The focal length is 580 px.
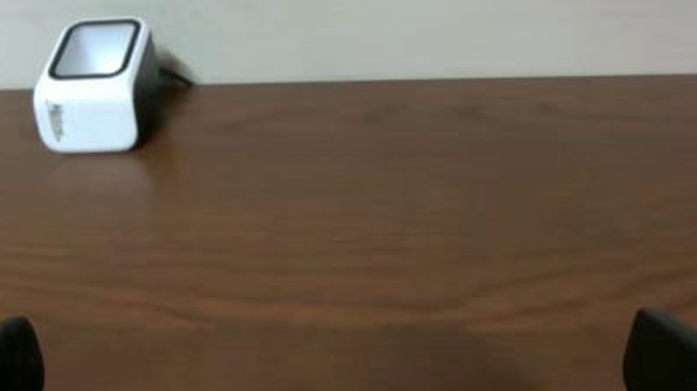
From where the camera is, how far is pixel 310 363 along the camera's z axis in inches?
11.68

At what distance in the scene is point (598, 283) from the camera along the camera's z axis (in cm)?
33.6

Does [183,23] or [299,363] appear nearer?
[299,363]

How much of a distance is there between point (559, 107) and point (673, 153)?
10.5 cm

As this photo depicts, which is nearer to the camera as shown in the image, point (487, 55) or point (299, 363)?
point (299, 363)

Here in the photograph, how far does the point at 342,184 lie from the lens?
1.411ft

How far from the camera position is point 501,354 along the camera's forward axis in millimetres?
298

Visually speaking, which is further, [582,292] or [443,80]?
[443,80]

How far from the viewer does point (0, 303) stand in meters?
0.339

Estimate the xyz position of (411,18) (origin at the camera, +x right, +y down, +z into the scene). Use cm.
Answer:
(6.1, -17.2, 55.2)

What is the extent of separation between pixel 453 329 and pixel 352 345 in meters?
0.054

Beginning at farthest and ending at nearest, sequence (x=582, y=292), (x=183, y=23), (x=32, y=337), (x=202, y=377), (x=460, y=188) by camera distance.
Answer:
(x=183, y=23) → (x=460, y=188) → (x=582, y=292) → (x=202, y=377) → (x=32, y=337)

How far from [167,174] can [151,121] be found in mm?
94

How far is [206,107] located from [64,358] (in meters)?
0.297

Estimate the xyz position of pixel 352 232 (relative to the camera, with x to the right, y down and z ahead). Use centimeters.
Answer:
(0.3, 2.4, 38.2)

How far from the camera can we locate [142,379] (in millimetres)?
292

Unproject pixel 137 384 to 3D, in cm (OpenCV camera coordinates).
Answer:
(-10.7, 9.5, 29.0)

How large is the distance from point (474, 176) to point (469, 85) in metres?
0.164

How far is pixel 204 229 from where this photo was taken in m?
0.392

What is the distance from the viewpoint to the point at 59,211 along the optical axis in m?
0.416

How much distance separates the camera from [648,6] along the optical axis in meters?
0.541

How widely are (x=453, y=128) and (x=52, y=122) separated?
33.8cm

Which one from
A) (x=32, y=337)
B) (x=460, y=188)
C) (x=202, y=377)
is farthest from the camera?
(x=460, y=188)
